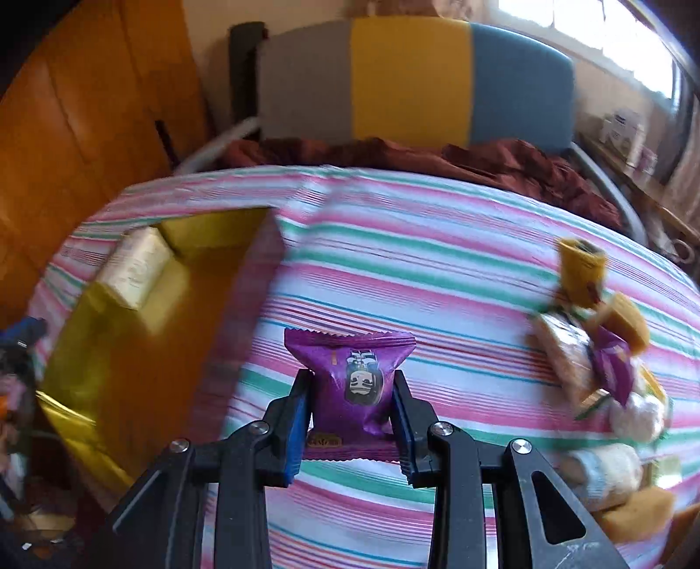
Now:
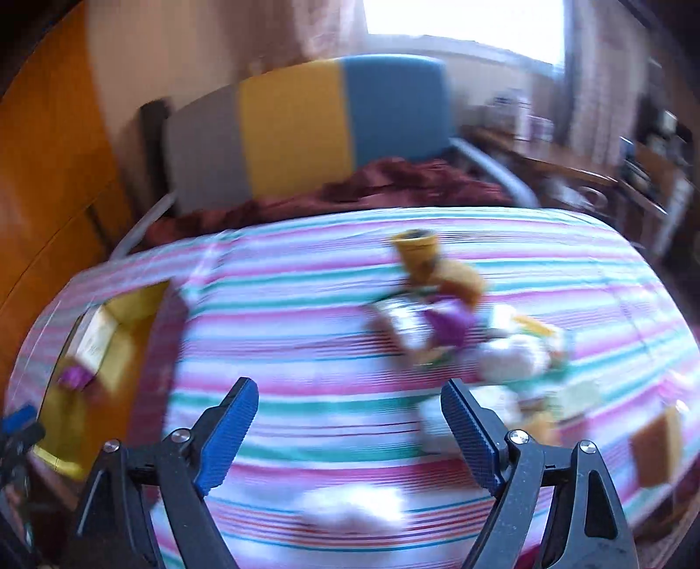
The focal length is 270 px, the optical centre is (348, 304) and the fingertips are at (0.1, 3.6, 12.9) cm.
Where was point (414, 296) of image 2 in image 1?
[572, 318]
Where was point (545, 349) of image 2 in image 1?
[662, 416]
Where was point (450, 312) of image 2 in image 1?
[622, 357]
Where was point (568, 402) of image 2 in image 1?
[664, 472]
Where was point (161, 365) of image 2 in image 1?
[243, 320]
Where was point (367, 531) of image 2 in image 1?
out of view
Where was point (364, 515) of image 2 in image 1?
out of view
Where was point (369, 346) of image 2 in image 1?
[526, 367]
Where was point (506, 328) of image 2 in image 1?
[639, 383]
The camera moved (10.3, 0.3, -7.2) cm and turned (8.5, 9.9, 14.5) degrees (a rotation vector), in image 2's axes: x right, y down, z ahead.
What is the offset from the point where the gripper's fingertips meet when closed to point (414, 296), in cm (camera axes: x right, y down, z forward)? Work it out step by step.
Match in image 1: (572, 318)
Lens distortion: too large to triangulate
Depth by eye ≈ 28.7 cm
Right of the camera ≈ 7.3 cm
Down from the camera ≈ -0.9 cm
From the fingertips = (right, down, depth) - fingertips = (7.3, -0.9, 28.7) - (0.1, 3.6, 12.9) = (7.2, -4.5, 15.8) cm
Between the fingers? no
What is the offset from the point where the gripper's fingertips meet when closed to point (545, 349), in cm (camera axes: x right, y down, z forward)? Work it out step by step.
Match in image 1: (662, 416)
Lens distortion: too large to triangulate
Depth by eye ≈ 21.8 cm
Right of the camera ≈ 20.1 cm
Down from the camera ≈ 4.5 cm
From the fingertips = (right, down, depth) - fingertips = (20.1, 4.5, 21.8) - (0.1, 3.6, 12.9) = (20.0, 0.9, 8.9) cm
Between the fingers? no
